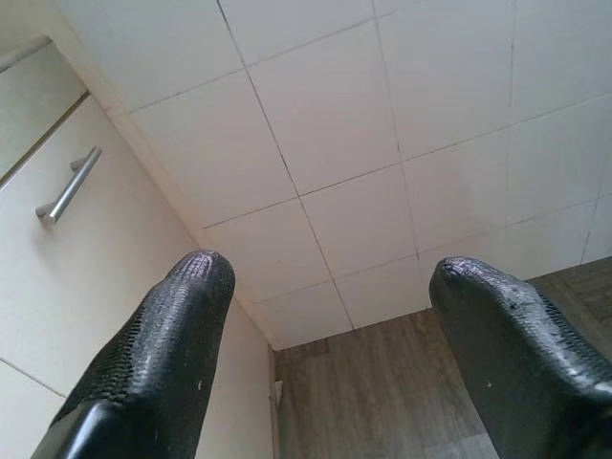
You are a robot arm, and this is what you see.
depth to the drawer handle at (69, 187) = 0.411 meters
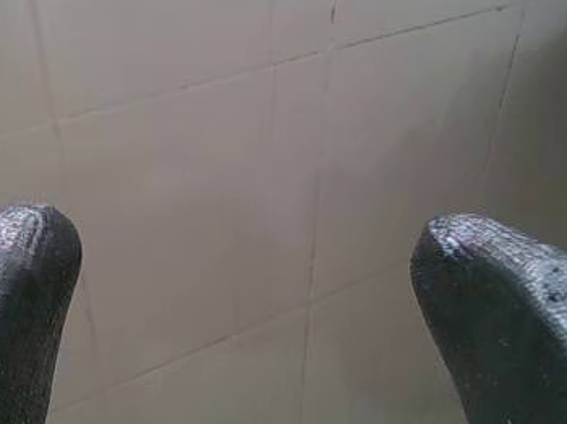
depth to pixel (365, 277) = 0.617 meters
